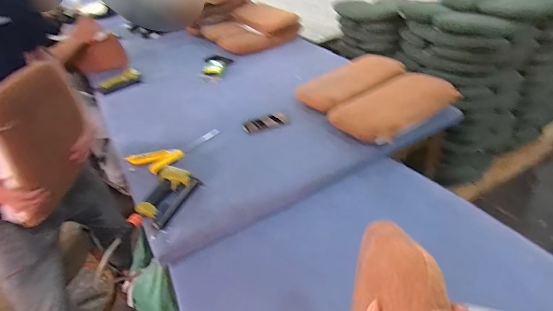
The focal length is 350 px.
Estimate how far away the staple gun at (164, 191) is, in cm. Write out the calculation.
Opposite edges: (181, 168), (139, 221)
Real size ≈ 18.1 cm
Apparent size = √((181 − 139)² + (221 − 168)²) = 68 px
Depth = focal length × real size / apparent size = 350 × 18.1 / 68 = 93.2 cm
